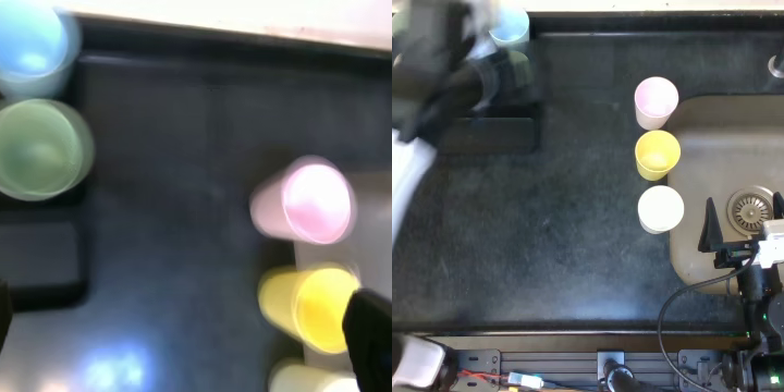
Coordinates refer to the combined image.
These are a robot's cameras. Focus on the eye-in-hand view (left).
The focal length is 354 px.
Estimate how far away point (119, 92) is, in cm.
39.7
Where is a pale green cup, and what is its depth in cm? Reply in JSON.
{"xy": [31, 147], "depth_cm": 32.3}
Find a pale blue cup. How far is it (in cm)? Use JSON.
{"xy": [20, 44], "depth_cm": 31.4}
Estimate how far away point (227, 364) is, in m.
0.378
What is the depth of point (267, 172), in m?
0.434
